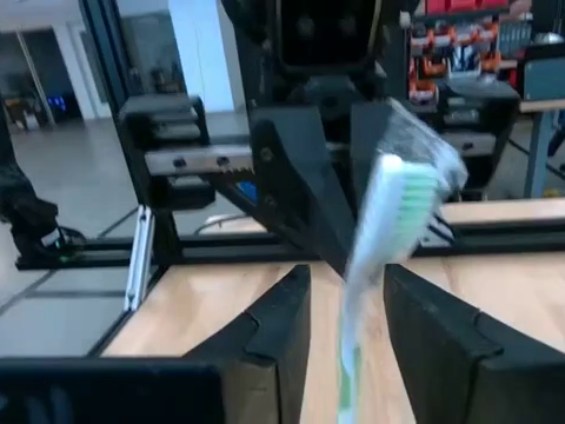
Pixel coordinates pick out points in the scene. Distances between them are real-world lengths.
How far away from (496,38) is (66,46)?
5.231m

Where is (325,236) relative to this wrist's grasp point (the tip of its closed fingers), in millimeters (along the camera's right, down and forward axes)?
(-2, -10, 30)

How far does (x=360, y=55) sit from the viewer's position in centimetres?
17.6

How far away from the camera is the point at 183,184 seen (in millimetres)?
196

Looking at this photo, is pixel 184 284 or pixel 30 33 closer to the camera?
pixel 184 284

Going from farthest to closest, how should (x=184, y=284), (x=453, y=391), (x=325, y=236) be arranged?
1. (x=184, y=284)
2. (x=325, y=236)
3. (x=453, y=391)

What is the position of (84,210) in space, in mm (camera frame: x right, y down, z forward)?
(-1709, -15, 3403)

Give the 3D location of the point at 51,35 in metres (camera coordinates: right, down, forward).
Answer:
(-2.969, -2.268, 5.081)

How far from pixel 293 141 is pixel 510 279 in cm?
44.5

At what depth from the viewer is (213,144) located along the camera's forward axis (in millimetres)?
183

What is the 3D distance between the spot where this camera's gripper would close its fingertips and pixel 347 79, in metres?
0.107

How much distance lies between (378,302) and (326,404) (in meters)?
0.161

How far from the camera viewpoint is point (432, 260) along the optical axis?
535mm

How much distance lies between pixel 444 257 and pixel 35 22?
6.088m

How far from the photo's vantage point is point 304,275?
9.7 centimetres

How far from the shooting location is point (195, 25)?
4813mm

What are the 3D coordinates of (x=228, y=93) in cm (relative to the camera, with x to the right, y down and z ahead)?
(-69.3, -155.3, 505.5)

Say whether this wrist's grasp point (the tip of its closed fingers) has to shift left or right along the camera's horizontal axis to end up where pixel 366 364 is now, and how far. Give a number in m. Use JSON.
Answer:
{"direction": "right", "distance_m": 0.068}

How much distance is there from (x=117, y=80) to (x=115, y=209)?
10.082 ft

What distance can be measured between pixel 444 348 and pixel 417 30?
2187 millimetres

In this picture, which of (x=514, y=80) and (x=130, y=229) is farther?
(x=130, y=229)

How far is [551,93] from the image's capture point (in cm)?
176.1

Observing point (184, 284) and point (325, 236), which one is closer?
point (325, 236)

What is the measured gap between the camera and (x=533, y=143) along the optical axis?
218.1 centimetres

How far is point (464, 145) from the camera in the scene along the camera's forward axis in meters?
0.184

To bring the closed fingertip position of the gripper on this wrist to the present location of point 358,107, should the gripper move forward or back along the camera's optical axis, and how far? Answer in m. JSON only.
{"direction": "forward", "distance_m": 0.053}

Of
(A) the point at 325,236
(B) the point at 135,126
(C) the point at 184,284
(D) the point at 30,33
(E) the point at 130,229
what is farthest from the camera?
(D) the point at 30,33
